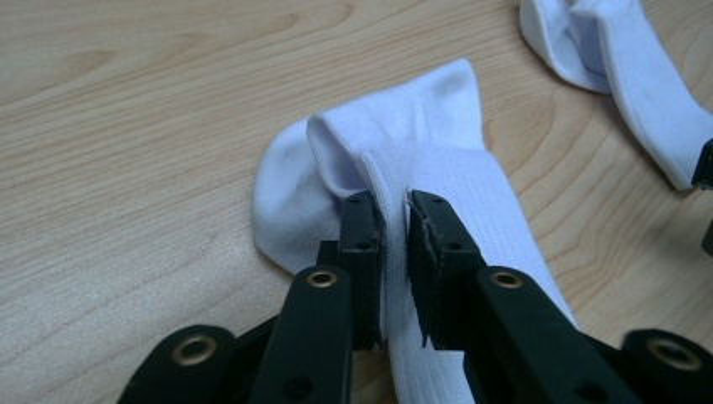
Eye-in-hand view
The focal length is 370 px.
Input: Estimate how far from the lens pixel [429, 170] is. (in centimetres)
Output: 10.7 centimetres.
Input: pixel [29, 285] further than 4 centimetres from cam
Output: Yes.
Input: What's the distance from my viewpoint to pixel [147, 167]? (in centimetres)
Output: 12.3 centimetres.
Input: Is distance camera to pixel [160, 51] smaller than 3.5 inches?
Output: No.
